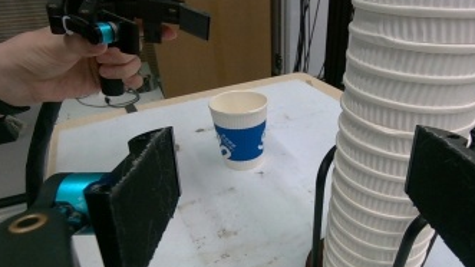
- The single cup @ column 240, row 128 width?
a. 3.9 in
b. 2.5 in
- b. 2.5 in
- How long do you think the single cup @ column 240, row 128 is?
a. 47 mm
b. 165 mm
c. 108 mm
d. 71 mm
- c. 108 mm
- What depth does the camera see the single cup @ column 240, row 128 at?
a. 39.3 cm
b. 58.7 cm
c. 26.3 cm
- a. 39.3 cm
